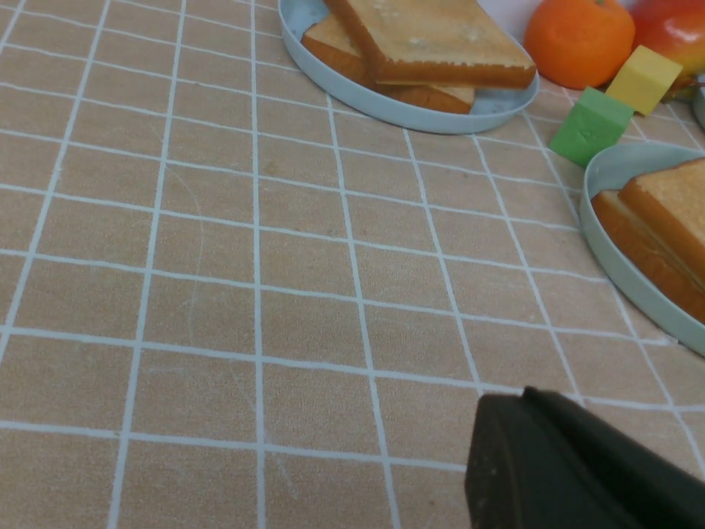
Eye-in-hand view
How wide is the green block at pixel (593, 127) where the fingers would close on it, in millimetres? It's about 35 millimetres across.
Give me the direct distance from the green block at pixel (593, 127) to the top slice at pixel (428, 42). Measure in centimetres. ~12.2 centimetres
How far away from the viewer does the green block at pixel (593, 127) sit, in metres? About 0.439 metres from the camera.
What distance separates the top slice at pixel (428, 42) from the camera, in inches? It's 16.8 inches away.
